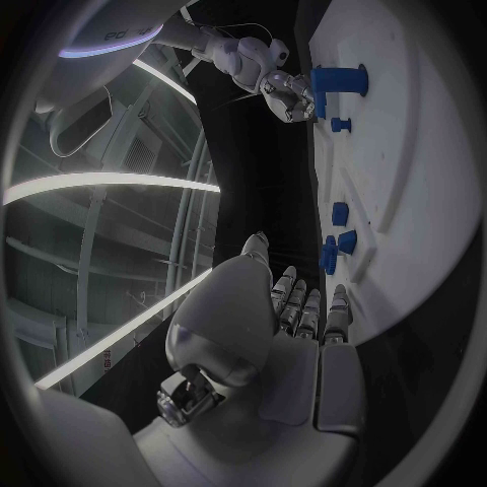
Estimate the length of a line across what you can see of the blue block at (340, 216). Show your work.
Physical size ≈ 1.9 cm
Edges: (340, 202), (340, 225)
Size in pixels = 225 − 202 = 23 px
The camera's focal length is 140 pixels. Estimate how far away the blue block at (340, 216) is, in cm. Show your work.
Distance from the camera = focal length × physical size ÷ size in pixels = 140 × 1.9 ÷ 23 = 11.6 cm
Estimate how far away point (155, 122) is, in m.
1.972
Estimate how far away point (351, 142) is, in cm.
8.9
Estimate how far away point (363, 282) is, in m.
0.085
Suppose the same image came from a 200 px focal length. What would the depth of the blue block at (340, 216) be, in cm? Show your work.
Distance from the camera = focal length × physical size ÷ size in pixels = 200 × 1.9 ÷ 23 = 16.5 cm
